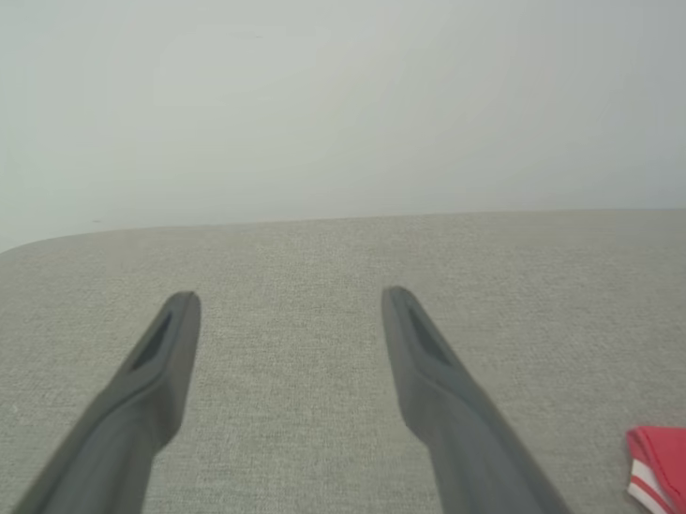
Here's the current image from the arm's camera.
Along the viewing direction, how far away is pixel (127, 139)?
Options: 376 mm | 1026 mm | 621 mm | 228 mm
621 mm
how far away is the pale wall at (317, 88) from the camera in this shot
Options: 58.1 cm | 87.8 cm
58.1 cm
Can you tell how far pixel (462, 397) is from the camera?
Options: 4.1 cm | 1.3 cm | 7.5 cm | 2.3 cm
7.5 cm
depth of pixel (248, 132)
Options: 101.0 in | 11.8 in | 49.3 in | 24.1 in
24.1 in
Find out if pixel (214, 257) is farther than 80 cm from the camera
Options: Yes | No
No
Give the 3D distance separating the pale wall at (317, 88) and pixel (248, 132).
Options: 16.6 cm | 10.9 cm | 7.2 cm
10.9 cm
